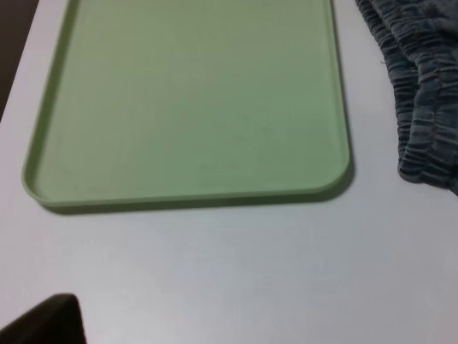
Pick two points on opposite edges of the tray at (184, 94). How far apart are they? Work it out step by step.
Physical size ≈ 27.6 cm
Opposite edges: (42, 100), (340, 85)
Apparent size = √((340 - 42)² + (100 - 85)²) = 298 px
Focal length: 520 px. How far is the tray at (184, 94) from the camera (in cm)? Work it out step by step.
Depth = focal length · physical size / apparent size = 520 · 27.6 / 298 = 48.2 cm
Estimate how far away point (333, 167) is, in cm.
43.2
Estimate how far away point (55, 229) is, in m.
0.420
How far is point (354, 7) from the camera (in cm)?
54.8
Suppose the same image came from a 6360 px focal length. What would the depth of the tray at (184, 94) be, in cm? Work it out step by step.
Depth = focal length · physical size / apparent size = 6360 · 27.6 / 298 = 589.0 cm
